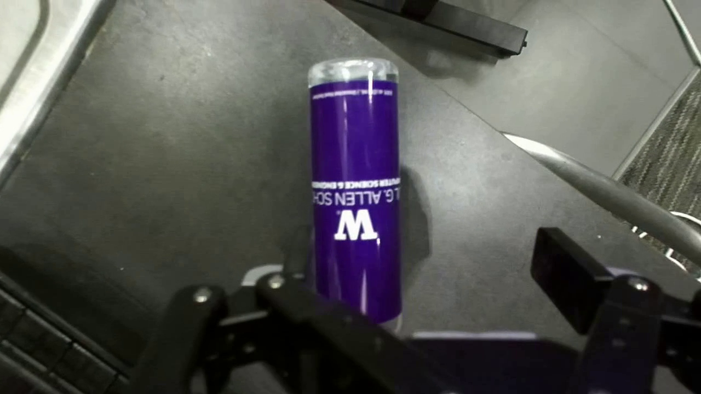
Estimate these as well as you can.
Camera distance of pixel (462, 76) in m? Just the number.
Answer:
1.089
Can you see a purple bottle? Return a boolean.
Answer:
true
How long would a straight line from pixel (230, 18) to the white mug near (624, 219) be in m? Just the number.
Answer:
not found
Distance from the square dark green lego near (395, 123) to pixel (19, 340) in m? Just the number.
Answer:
square dark green lego not found
